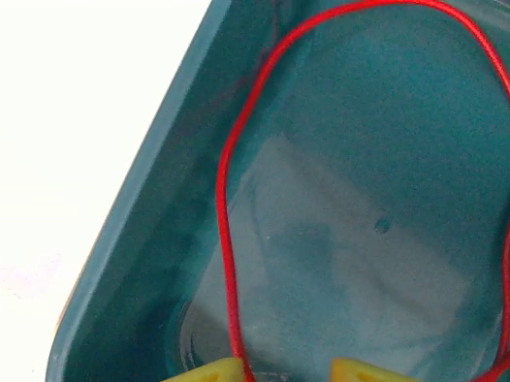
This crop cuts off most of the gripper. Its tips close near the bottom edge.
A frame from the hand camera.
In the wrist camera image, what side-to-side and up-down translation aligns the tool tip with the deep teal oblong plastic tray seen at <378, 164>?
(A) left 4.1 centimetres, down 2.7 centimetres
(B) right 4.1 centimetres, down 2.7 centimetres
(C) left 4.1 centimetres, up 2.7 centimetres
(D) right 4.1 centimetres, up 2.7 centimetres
D
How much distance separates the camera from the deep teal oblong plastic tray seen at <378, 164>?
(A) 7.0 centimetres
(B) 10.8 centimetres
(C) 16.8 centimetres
C
